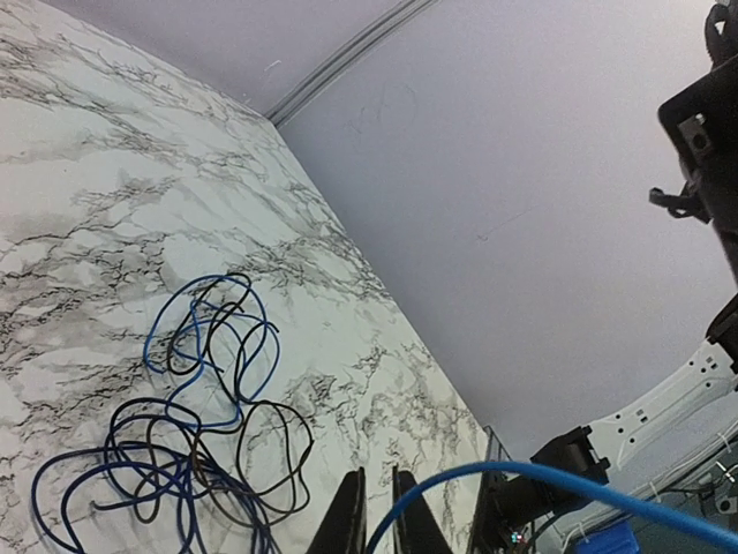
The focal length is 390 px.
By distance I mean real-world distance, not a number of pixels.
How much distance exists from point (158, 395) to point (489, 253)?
0.556m

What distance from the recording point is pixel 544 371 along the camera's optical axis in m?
0.601

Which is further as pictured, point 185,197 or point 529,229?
point 529,229

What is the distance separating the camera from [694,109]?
103 millimetres

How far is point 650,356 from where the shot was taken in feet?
1.765

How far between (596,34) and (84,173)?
2.632 feet

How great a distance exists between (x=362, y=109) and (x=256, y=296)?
1.780 ft

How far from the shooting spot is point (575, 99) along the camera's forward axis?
0.569 meters

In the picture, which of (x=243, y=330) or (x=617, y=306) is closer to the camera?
(x=243, y=330)

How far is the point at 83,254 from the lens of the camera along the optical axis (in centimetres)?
17.9

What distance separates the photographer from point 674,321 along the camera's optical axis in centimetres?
52.4

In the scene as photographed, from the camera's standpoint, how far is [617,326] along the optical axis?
0.558 m

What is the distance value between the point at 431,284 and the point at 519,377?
0.723 feet

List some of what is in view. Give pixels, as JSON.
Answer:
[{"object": "blue cable", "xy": [507, 466]}]

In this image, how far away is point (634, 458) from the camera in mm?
543

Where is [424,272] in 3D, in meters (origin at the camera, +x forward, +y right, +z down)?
(0.665, 0.084, -0.020)

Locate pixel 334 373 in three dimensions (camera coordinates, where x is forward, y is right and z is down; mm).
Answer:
(336, -36, 78)

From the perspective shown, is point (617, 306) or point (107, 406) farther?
point (617, 306)
